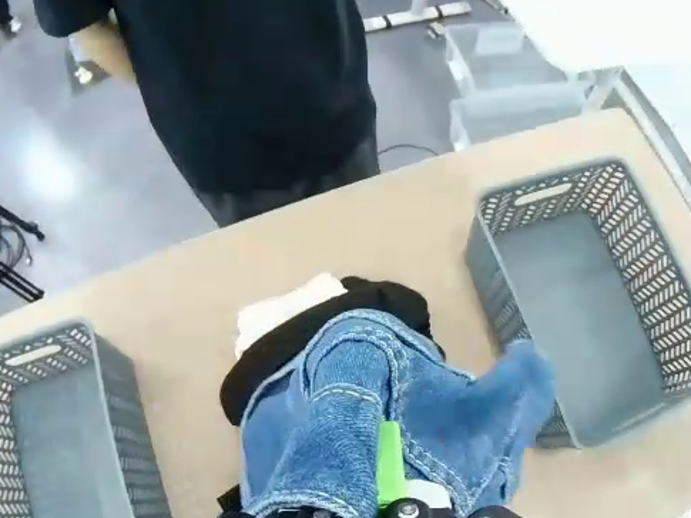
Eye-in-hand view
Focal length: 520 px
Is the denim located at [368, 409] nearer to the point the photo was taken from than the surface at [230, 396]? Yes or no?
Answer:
Yes
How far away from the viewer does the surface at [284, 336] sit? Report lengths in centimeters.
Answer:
53.2 cm.
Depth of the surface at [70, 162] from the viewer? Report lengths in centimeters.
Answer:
179.8 cm, roughly.
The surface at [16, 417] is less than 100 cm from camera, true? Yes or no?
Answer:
Yes
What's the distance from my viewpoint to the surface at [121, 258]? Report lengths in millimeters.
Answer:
Close to 1626 mm.
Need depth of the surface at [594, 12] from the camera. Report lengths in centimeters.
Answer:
The camera is 87.9 cm from the surface at [594, 12].
